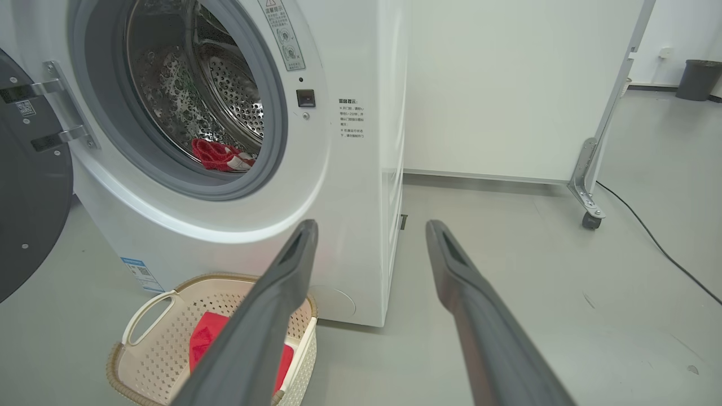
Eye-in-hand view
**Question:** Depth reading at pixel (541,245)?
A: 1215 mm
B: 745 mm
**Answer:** B: 745 mm

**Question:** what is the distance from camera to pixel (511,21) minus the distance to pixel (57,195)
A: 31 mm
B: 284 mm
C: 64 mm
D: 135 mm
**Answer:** B: 284 mm

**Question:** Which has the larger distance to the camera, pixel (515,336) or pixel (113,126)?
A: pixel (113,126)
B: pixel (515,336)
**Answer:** A: pixel (113,126)

